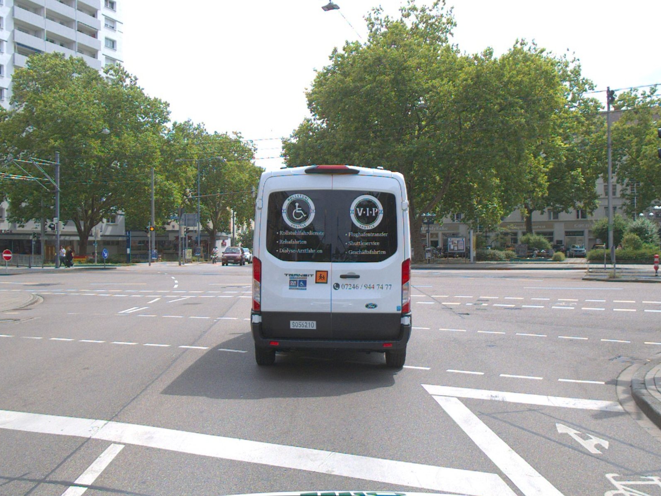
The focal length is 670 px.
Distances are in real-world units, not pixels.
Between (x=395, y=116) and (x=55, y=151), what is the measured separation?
32.4m

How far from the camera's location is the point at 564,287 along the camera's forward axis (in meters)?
21.1

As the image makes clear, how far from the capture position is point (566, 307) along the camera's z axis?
15864 mm

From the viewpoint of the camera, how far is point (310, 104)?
6648cm

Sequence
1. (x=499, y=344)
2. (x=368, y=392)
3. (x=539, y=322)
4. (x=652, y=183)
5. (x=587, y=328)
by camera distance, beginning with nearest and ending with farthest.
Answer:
(x=368, y=392) < (x=499, y=344) < (x=587, y=328) < (x=539, y=322) < (x=652, y=183)

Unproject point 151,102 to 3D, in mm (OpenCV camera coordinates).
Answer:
(-20377, -15821, 75610)

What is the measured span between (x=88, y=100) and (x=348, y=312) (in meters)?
70.8

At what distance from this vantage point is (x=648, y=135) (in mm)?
71906

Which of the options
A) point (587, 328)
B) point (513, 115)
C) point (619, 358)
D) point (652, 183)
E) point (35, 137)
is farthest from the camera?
point (652, 183)

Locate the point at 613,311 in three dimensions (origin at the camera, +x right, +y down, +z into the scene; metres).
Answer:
(6.32, 1.34, 15.04)

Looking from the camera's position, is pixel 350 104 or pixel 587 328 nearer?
pixel 587 328

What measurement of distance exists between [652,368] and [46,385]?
7.66 meters

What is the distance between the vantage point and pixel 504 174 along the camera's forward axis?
5280cm

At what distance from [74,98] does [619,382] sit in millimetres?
65993

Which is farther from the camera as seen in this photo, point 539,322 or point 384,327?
point 539,322

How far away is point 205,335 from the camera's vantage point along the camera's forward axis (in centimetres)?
1157

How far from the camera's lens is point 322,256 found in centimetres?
752

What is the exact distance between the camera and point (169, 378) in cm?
791

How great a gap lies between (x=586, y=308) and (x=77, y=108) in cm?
5957

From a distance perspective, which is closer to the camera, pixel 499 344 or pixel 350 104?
pixel 499 344

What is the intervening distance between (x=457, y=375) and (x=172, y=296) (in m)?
14.3

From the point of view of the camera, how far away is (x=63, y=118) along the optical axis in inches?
2512

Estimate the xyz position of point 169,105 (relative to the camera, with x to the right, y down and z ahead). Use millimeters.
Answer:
(-18563, -15669, 76536)
